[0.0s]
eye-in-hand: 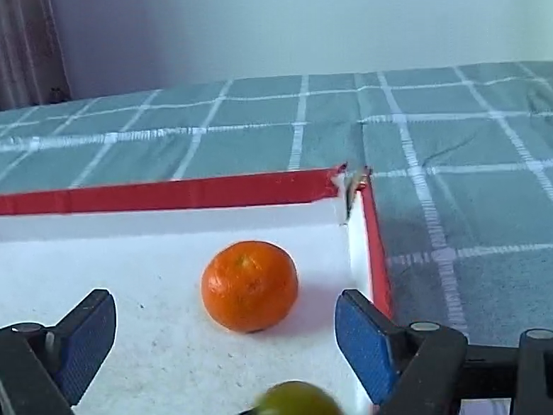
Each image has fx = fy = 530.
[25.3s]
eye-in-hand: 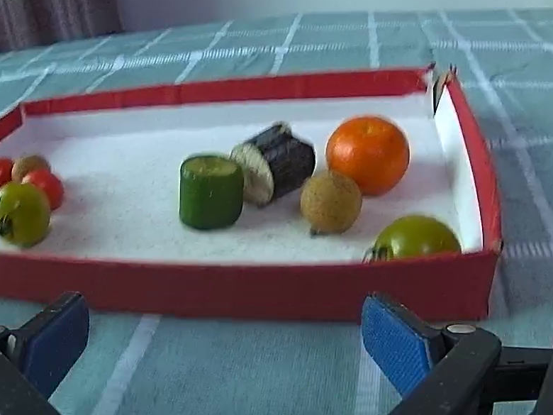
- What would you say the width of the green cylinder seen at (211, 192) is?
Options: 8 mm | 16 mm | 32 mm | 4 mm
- 32 mm
